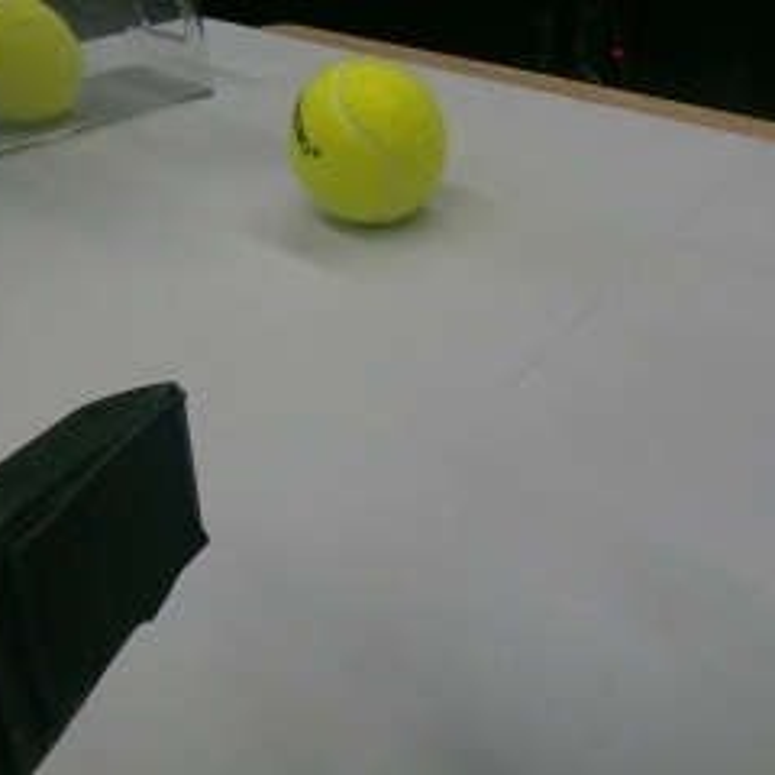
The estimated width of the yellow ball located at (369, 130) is 6.1 cm.
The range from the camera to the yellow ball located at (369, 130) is 26.6 cm.
